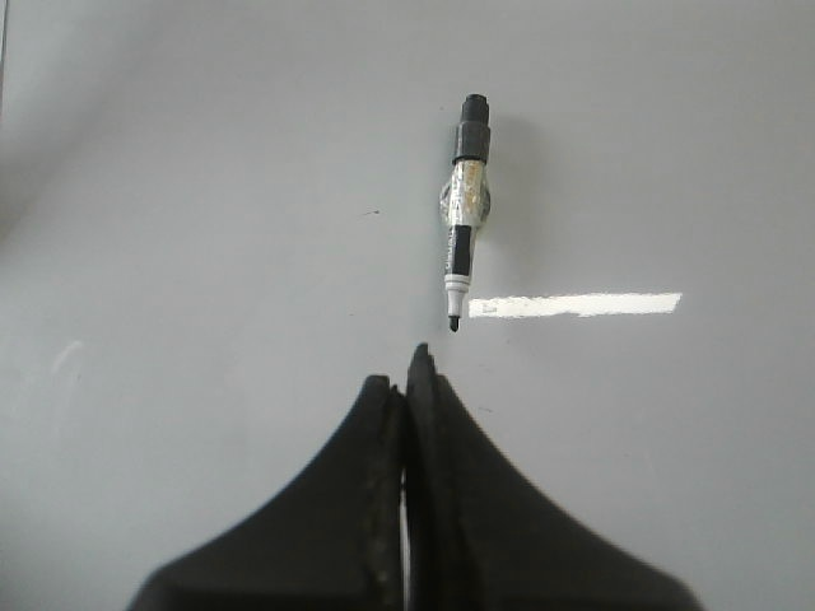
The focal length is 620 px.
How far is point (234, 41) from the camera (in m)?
0.391
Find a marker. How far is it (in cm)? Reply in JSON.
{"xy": [464, 223], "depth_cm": 34.2}
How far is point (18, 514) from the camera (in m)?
0.354
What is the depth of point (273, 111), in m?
0.383
